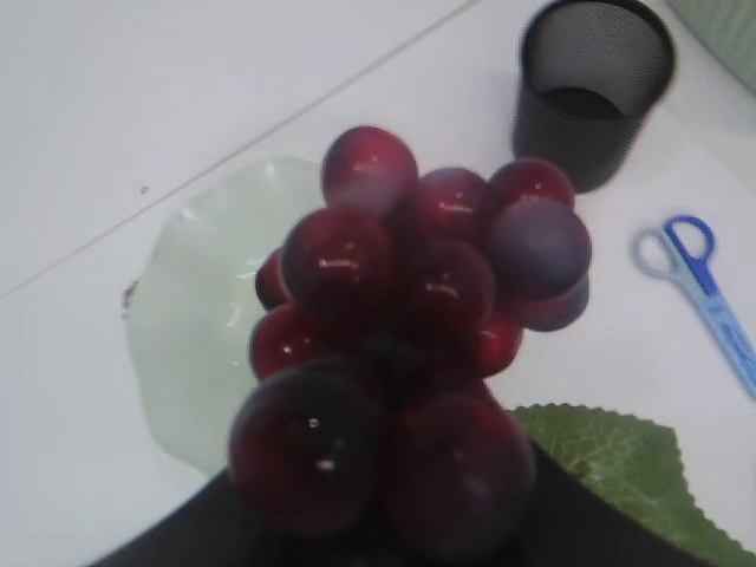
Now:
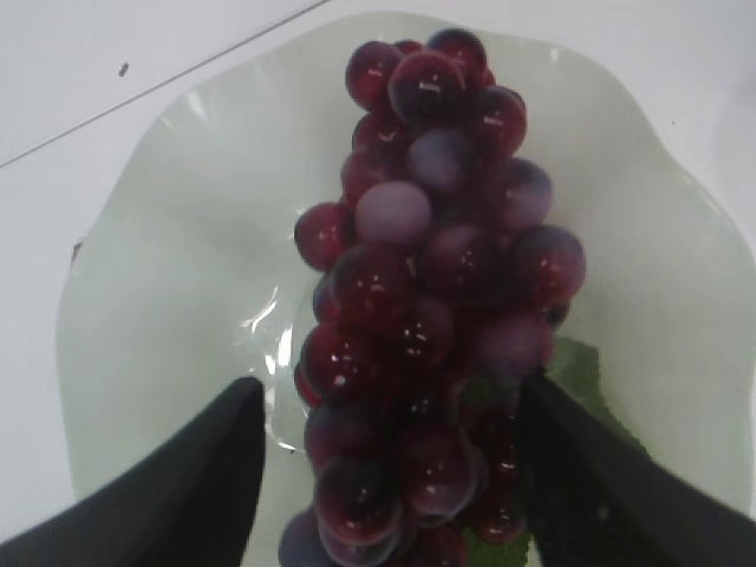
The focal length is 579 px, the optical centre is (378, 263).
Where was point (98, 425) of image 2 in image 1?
[151, 369]
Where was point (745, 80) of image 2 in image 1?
[475, 158]
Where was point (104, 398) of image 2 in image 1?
[153, 356]
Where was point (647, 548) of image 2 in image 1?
on the gripper
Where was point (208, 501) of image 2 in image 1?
on the gripper
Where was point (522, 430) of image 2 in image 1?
on the gripper
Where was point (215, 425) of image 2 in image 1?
on the gripper
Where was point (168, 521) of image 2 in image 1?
on the gripper
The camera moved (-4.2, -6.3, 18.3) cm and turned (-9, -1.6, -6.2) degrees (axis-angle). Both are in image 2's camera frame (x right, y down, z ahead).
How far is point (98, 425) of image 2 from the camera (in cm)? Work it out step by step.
Same point in image 1: (151, 369)
Lens distortion: small
Corrected for the turn = (151, 369) rotated by (9, 1.6, 6.2) degrees = (167, 253)
Shift in y = 253 − 425 = -172 px
Pixels from centre = 253 − 263 = -10 px
Depth = (focal length × move down − pixels from centre × move ahead) / shift = (579 × (-6.3) − (-10) × 18.3) / (-172) = (-3647.7 − (-183)) / (-172) = -3464.7 / (-172) = 20.1 cm
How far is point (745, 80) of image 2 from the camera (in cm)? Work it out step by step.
Same point in image 1: (475, 158)
Lens distortion: small
Corrected for the turn = (475, 158) rotated by (9, 1.6, 6.2) degrees = (512, 73)
Shift in x = 512 − 745 = -233 px
Pixels from centre = 512 − 378 = 134 px
Depth = (focal length × move right − pixels from centre × move ahead) / shift = (579 × (-4.2) − 134 × 18.3) / (-233) = (-2431.8 − 2452.2) / (-233) = -4884 / (-233) = 21.0 cm
